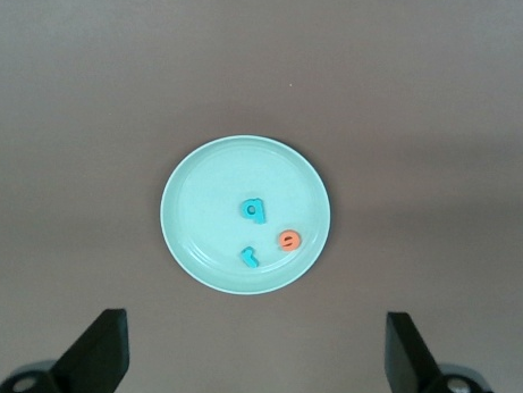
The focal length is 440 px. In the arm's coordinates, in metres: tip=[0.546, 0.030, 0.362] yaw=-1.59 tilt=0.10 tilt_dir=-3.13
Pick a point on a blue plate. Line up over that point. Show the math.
Blue plate: at (210, 219)
Where the gripper would land: (275, 150)
Offset right in the image ≈ -0.081 m
Offset up in the image ≈ -0.087 m
Image right, in the arm's axes = (cos(yaw), sin(yaw)) = (cos(-1.59), sin(-1.59)) = (-0.019, -1.000)
Image up, in the arm's axes = (-sin(yaw), cos(yaw)) = (1.000, -0.019)
Move = offset right * image right + offset up * image up = -0.081 * (-0.019, -1.000) + (-0.087) * (1.000, -0.019) = (-0.085, 0.083) m
Goal = tip + move = (0.546, 0.030) + (-0.085, 0.083) = (0.461, 0.113) m
Distance to move = sqrt((-0.085)^2 + 0.083^2) = 0.119 m
Lined up before moving (within 0.02 m)? 0.119 >= 0.02, so no
